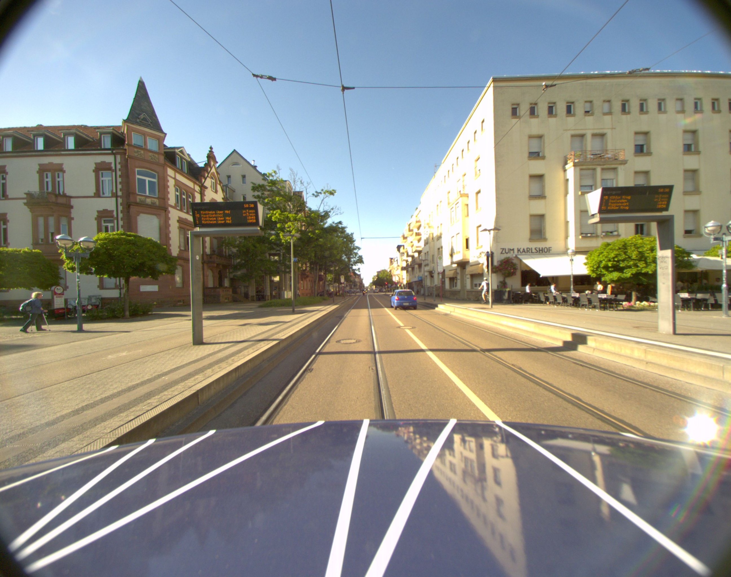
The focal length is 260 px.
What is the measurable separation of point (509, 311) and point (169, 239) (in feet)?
93.9

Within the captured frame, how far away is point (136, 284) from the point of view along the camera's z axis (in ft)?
72.7

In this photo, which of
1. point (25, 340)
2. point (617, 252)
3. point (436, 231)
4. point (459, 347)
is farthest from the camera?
point (436, 231)

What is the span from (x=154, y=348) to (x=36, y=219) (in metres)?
26.7

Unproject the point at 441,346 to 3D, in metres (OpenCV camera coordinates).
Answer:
(2.09, 1.55, 7.20)

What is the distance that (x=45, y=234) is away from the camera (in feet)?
70.1

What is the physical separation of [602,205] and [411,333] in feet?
20.5

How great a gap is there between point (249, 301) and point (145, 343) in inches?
1020

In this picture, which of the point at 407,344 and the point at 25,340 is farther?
the point at 25,340

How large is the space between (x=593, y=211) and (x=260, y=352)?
27.7 feet

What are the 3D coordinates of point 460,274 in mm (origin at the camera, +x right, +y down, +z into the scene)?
(10768, -1934, 29477)

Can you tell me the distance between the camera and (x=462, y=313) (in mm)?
13265

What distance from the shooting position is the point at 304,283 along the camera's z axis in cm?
4905

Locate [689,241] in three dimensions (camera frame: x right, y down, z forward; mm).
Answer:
(26500, -4053, 21086)

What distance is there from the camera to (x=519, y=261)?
2114 centimetres

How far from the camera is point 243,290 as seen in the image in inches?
1481

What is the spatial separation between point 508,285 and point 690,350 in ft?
55.7

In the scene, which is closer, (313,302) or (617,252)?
(617,252)

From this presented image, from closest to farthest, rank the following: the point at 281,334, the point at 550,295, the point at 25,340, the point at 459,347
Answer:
the point at 459,347
the point at 281,334
the point at 25,340
the point at 550,295

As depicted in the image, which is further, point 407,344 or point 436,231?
point 436,231

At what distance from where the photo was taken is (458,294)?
30239 mm

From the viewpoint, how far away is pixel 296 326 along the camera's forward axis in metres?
9.65

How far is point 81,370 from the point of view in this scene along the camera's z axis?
205 inches
